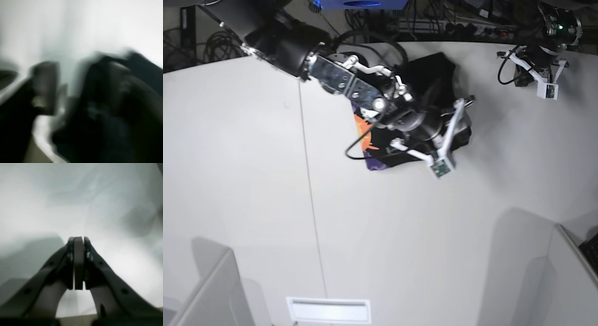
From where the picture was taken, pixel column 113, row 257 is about 5.7 inches away.
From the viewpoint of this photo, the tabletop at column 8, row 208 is 5.4 inches away.
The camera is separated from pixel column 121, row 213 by 5.6 inches.
